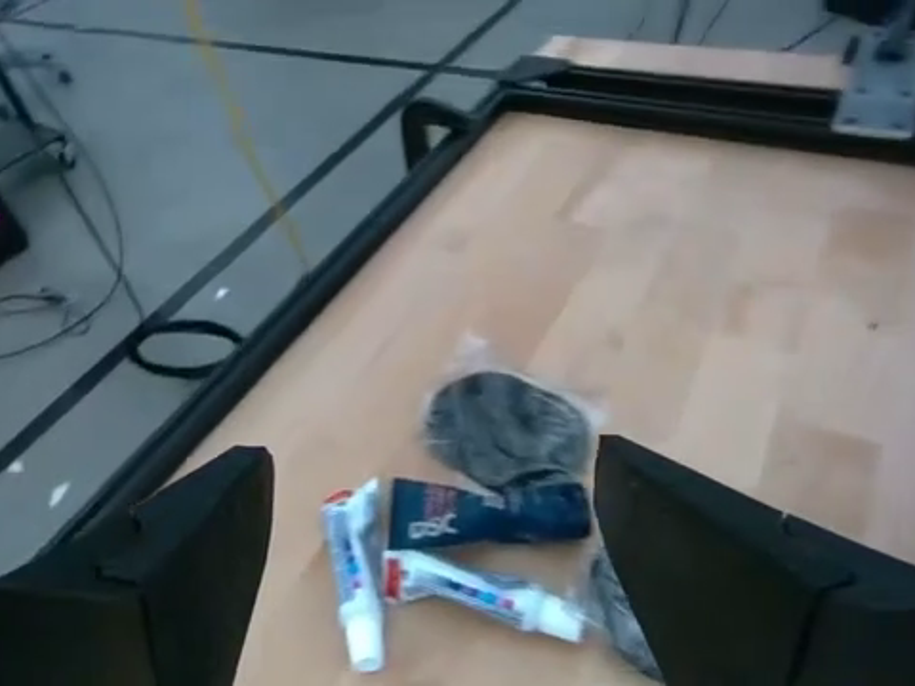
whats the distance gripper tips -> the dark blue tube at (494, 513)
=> approximately 20.4 centimeters
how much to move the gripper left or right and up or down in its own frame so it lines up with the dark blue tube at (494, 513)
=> right by 4.7 centimeters / down by 12.1 centimeters
